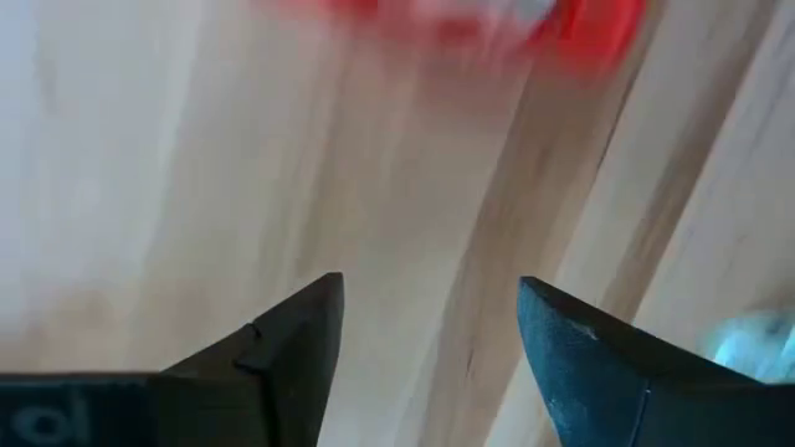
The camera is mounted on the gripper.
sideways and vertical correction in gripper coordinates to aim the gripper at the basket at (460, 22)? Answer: 13 mm to the right and 77 mm up
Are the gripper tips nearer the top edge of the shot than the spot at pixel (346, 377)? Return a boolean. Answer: true
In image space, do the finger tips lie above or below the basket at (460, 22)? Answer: below
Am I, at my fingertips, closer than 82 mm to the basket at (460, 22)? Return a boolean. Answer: false
